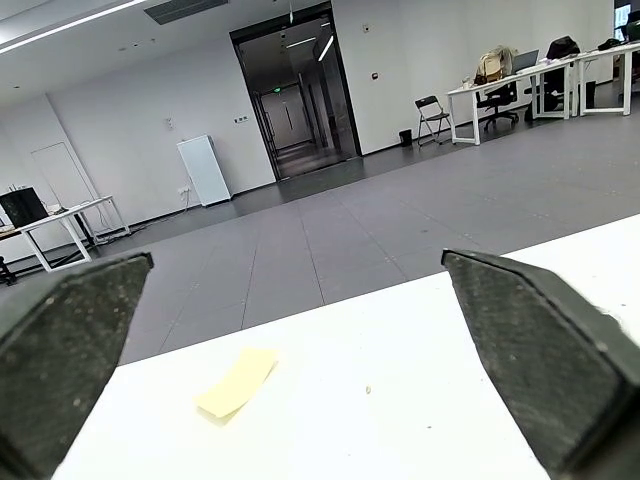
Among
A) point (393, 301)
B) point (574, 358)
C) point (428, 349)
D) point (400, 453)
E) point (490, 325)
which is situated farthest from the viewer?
point (393, 301)

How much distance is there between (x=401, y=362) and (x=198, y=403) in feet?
0.649

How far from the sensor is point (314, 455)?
21.9 cm

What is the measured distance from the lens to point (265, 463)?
22.4 cm

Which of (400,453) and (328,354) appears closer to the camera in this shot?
(400,453)

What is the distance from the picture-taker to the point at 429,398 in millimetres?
235

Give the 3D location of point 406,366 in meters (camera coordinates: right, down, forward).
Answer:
(0.084, 0.105, 0.268)

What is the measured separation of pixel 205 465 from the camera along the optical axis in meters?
0.236

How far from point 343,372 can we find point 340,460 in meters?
0.078

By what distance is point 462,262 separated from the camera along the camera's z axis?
0.085m

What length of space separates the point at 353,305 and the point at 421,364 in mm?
120

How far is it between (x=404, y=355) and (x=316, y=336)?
101mm

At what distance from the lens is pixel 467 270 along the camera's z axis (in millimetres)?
83

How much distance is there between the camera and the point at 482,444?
195mm

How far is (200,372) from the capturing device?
34.1cm

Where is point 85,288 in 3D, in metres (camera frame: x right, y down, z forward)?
(-0.050, 0.009, 0.067)
